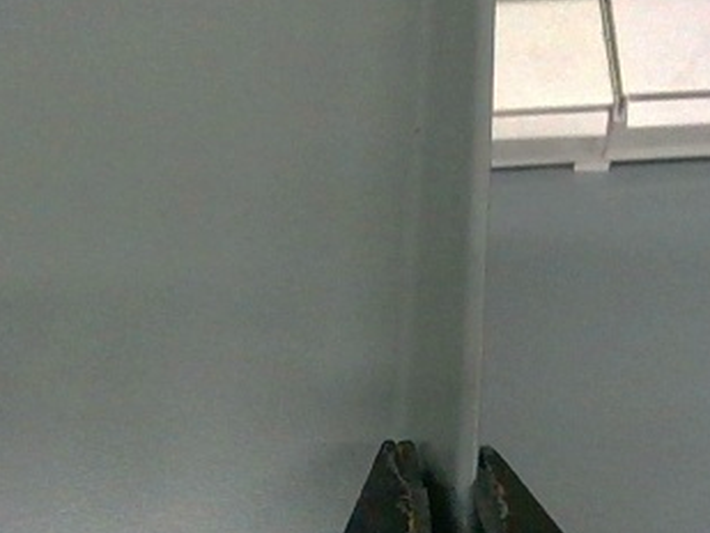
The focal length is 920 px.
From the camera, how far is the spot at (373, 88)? The distance between the lens and the spot at (373, 88) is 12 centimetres.
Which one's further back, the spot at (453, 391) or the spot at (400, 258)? Of the pair the spot at (453, 391) and the spot at (400, 258), the one farther out is the spot at (400, 258).
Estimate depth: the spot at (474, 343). The spot at (474, 343) has a depth from the camera of 11 centimetres.
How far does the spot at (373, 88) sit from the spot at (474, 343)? The estimated distance from the spot at (373, 88) to the spot at (474, 343) is 4 centimetres.
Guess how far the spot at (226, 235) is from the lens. Along the camera's viewing axis, the spot at (226, 235) is 12 centimetres out.
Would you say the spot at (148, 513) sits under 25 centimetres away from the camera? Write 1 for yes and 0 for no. 1
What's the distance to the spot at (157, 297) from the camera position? Seen from the camera, the spot at (157, 297) lies at a depth of 11 centimetres.
